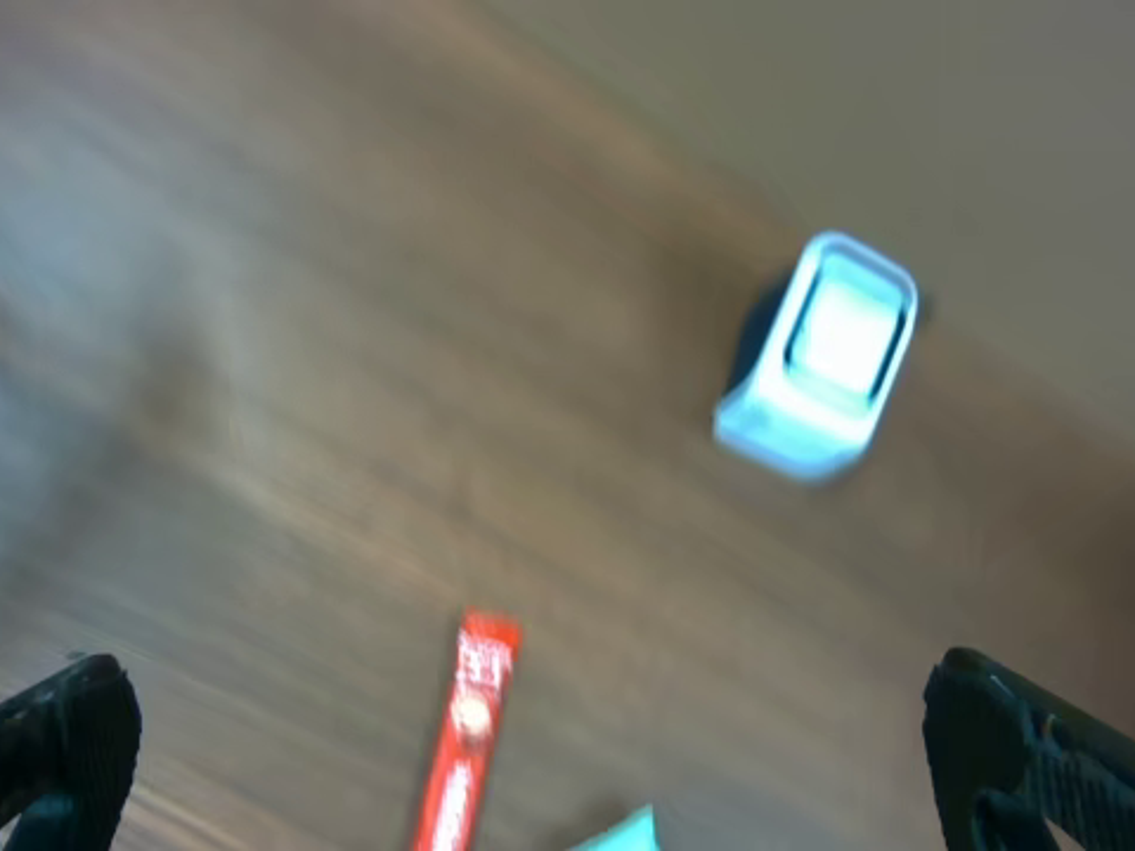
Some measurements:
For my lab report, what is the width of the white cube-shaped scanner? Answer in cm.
approximately 11.1 cm
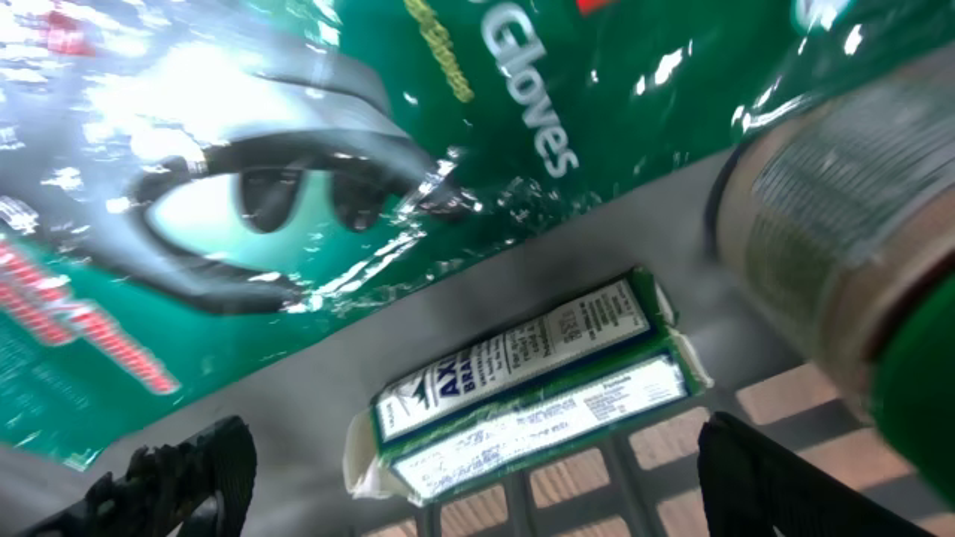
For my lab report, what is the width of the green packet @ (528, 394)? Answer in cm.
approximately 3.9 cm
